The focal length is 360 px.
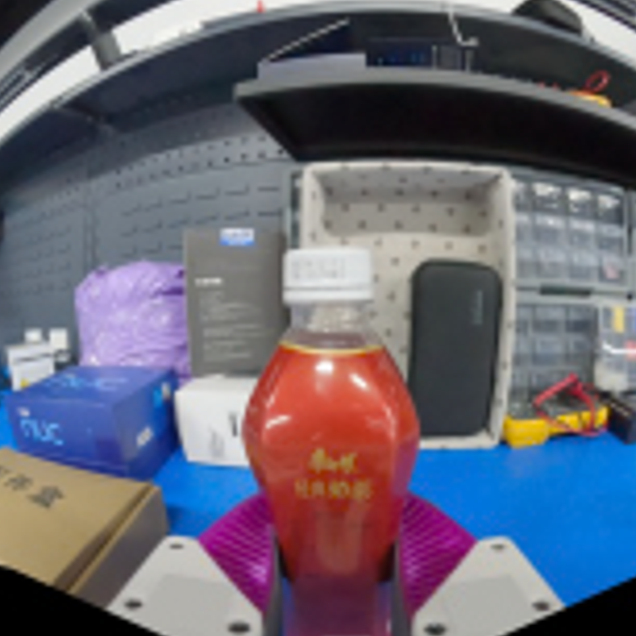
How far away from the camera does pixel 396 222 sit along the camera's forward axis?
0.47 m

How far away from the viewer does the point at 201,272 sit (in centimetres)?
46.2

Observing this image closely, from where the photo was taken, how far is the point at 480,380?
0.40m

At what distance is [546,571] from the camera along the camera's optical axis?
18.2 cm

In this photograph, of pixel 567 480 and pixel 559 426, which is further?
pixel 559 426

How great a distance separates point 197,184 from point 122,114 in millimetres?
344

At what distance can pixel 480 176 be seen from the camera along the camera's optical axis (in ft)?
1.28

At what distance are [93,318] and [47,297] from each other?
55.0 cm

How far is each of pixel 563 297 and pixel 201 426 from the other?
53.7 cm

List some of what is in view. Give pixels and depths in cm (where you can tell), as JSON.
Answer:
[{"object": "blue box", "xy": [89, 417], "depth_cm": 31.0}, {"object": "blue table", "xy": [575, 505], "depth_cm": 25.4}, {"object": "white pegboard", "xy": [401, 255], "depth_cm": 47.5}, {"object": "cardboard box", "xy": [35, 513]}]

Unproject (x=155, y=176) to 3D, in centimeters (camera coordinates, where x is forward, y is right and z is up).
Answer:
(72.3, -37.0, 32.6)

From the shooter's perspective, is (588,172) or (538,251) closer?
(538,251)

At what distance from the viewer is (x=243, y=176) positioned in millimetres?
690

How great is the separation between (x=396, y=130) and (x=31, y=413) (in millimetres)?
640

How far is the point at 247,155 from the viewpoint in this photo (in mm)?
682

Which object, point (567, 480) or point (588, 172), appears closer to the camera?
point (567, 480)

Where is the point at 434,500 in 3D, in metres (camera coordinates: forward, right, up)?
(0.314, 0.115, -0.180)

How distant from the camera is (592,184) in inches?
16.62
